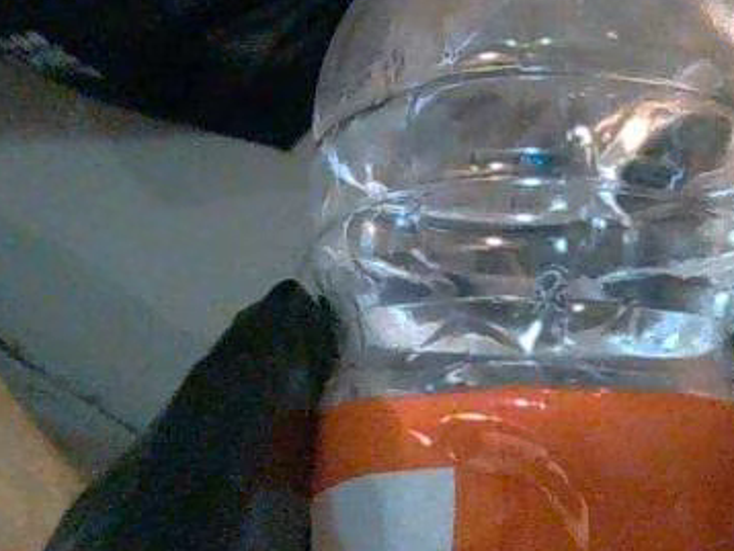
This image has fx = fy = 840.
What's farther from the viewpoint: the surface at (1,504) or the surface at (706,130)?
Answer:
surface at (1,504)
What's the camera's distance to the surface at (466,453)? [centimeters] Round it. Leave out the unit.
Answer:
7
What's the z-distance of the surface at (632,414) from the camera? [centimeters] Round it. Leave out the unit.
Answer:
7
